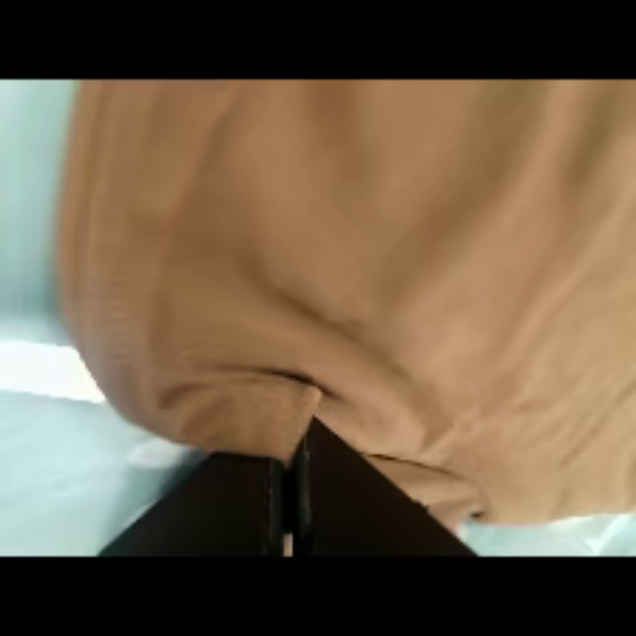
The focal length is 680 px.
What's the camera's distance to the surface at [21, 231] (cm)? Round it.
Its depth is about 13 cm.
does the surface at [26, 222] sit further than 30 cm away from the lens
No
